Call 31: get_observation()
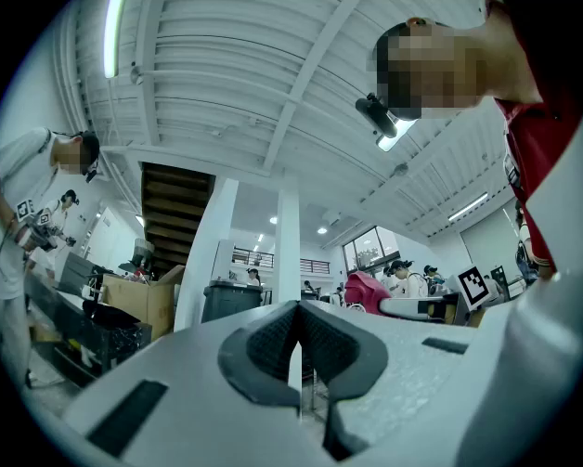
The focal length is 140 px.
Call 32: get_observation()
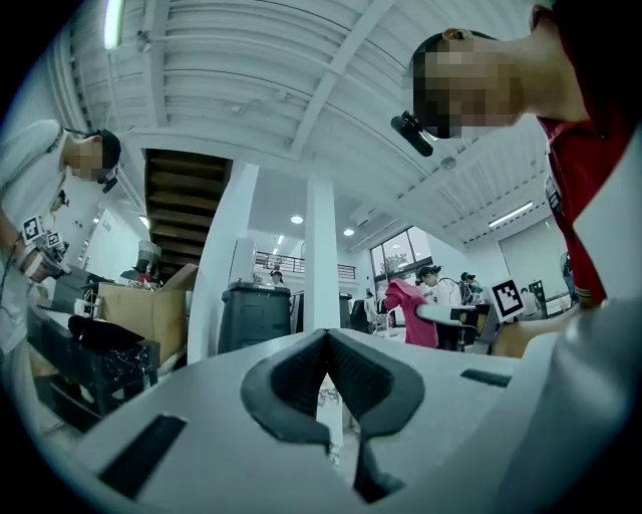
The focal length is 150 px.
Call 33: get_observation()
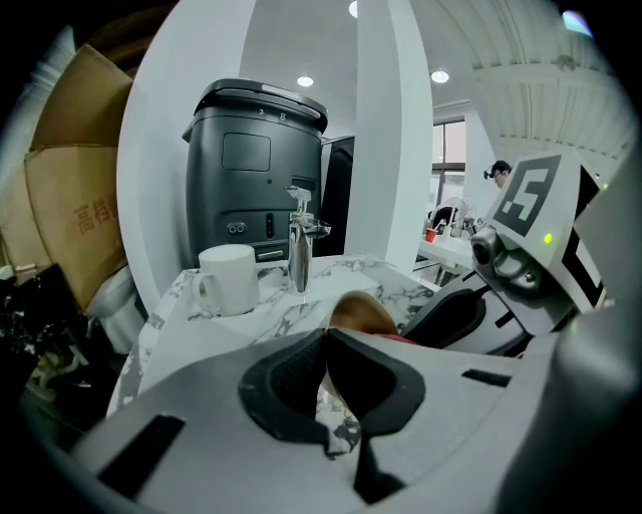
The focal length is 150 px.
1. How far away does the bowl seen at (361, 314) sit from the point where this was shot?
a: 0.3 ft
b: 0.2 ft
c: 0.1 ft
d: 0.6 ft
d
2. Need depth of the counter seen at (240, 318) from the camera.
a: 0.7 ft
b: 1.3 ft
a
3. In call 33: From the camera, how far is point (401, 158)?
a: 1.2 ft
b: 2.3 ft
a
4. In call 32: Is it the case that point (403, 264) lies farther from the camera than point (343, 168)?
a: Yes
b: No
a
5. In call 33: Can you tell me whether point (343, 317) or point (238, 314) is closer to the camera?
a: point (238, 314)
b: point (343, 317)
b
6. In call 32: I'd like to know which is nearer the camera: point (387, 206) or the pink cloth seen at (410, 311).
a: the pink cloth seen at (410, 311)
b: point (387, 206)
a
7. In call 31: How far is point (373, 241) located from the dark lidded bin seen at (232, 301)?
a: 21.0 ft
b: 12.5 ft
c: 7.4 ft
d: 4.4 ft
a
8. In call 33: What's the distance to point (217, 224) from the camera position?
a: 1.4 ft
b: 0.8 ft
a
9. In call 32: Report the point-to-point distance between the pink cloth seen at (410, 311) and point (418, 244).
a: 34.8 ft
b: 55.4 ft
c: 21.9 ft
c
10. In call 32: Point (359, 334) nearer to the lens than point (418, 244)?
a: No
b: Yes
b
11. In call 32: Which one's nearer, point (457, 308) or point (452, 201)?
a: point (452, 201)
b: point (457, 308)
b
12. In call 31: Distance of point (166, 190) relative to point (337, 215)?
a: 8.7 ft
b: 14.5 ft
b
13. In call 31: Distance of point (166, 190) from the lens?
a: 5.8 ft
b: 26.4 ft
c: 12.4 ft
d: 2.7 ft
a
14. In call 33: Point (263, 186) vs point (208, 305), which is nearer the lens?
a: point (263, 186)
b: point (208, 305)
b
